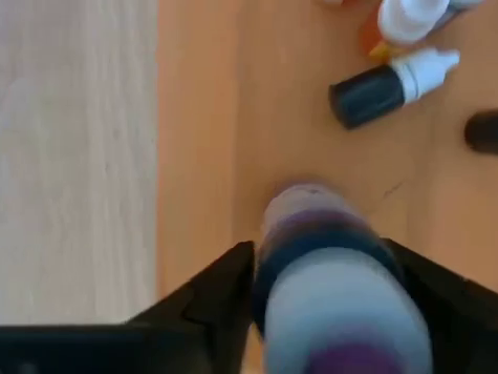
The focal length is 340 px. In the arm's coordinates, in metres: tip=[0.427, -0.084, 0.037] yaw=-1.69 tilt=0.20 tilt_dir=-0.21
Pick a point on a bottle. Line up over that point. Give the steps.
Bottle: at (394, 84)
Where the gripper would land: (311, 248)
Error right in the image ≈ 0.032 m
Error up in the image ≈ 0.053 m
Image right, in the arm's axes = (cos(yaw), sin(yaw)) = (cos(-1.69), sin(-1.69)) = (-0.119, -0.993)
Image up, in the arm's axes = (-sin(yaw), cos(yaw)) = (0.993, -0.119)
Move = error right × image right + error up × image up = 0.032 × (-0.119, -0.993) + 0.053 × (0.993, -0.119) = (0.049, -0.038) m
New position = tip + move = (0.427, -0.084) + (0.049, -0.038) = (0.476, -0.122) m
Distance to move = √(0.049² + (-0.038)²) = 0.062 m
Lined up before moving (within 0.02 m)? 0.062 ≥ 0.02, so no
